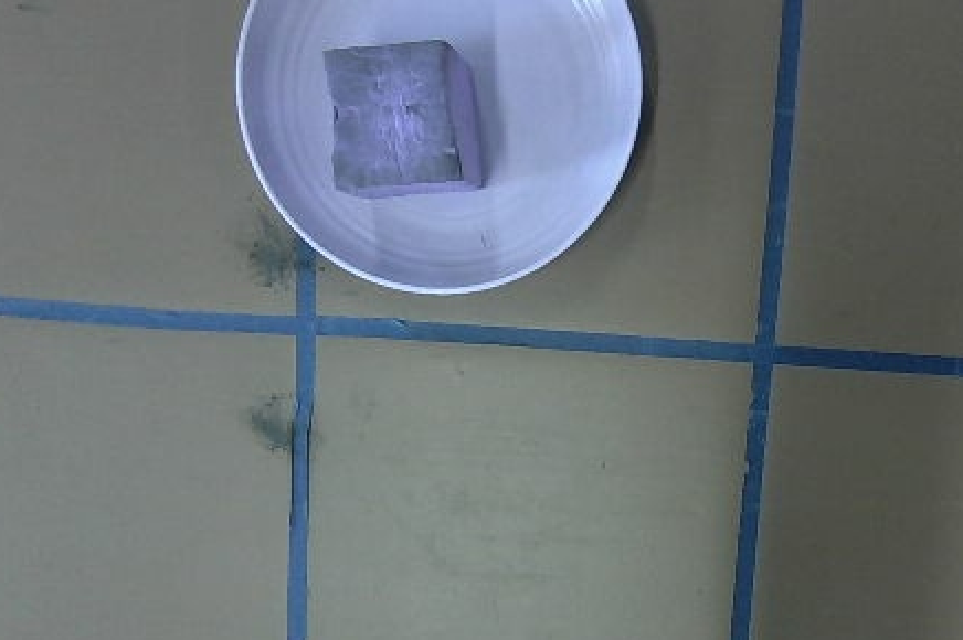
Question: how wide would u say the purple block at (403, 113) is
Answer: 3 in

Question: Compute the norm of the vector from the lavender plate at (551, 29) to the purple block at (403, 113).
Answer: 4 in

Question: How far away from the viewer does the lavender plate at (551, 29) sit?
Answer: 20 in

